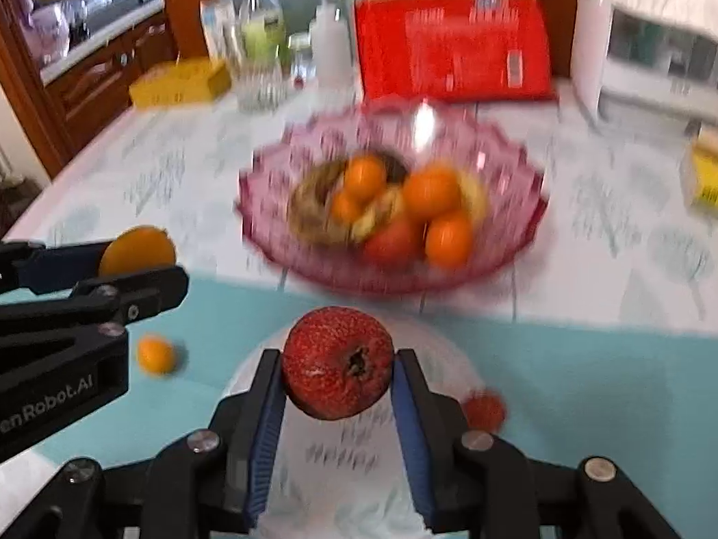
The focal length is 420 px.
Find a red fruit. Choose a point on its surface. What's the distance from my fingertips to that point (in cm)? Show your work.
Where the fingertips would meet: at (340, 366), depth: about 12.9 cm
Red fruit: at (337, 353), depth: about 10.6 cm
Ahead = object depth - fingertip depth = 10.6 - 12.9 = -2.3 cm
Right of the fingertips: about -0.1 cm
Down from the fingertips: about -1.0 cm
Distance = sqrt(ahead^2 + right^2 + down^2) = sqrt((-2.3)^2 + (-0.1)^2 + (-1.0)^2) = 2.5 cm
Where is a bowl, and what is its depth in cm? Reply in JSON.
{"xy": [417, 131], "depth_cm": 44.6}
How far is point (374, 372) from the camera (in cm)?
10.9
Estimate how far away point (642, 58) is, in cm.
39.2
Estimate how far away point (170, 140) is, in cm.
59.8
